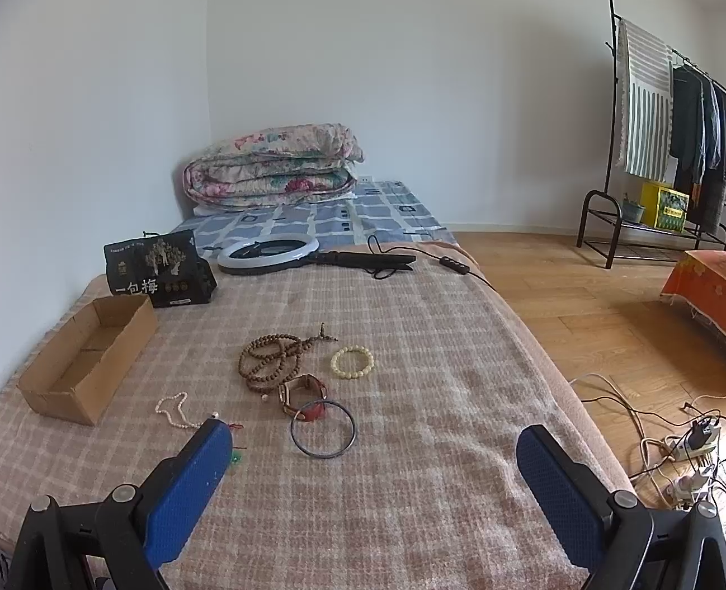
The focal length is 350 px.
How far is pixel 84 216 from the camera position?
0.693 metres

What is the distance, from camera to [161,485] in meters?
0.066

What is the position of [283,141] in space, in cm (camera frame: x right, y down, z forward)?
(-31.2, -61.0, 123.9)

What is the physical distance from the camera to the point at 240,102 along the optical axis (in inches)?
60.75

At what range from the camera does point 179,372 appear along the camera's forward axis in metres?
0.438

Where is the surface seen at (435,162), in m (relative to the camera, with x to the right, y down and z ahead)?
(0.400, -0.744, 1.790)

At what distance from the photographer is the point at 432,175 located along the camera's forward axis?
71.82 inches

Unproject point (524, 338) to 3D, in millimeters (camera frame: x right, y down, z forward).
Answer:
(255, 65, 497)

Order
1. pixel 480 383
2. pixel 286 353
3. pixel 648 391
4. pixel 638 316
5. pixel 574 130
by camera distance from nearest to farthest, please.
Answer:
pixel 480 383, pixel 286 353, pixel 648 391, pixel 638 316, pixel 574 130

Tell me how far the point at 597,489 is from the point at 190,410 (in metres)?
0.428

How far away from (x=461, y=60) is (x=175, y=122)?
57.74 inches

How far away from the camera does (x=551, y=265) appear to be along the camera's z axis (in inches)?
61.51

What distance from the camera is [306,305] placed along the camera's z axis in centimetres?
59.8

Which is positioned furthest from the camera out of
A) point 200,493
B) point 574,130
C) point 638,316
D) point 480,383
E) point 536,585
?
point 574,130

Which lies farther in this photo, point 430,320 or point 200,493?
point 430,320

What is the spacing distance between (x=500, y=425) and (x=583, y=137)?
7.181 ft

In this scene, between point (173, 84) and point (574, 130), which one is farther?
point (574, 130)

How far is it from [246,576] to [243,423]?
0.186 metres

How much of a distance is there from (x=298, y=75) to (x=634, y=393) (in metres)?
1.980

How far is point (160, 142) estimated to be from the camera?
109.3 cm

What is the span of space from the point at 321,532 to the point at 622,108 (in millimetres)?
2179

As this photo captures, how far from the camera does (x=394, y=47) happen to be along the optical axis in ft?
4.818
